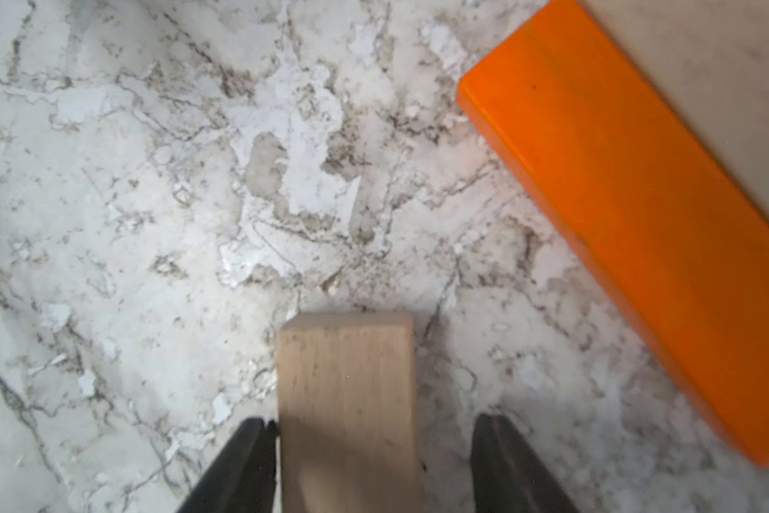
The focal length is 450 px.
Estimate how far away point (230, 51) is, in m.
0.112
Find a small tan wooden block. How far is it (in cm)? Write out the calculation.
Position in the image: (347, 365)
Opposite edges: (282, 457), (417, 452)
Apparent span = √((417 − 282)² + (457 − 452)²) = 135 px
Physical span ≈ 2.6 cm
Distance from the camera = focal length × physical span ÷ apparent span = 450 × 2.6 ÷ 135 = 8.7 cm
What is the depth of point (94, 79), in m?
0.116
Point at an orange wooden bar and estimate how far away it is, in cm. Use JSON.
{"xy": [763, 351], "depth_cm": 8.1}
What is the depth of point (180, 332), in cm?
11.0
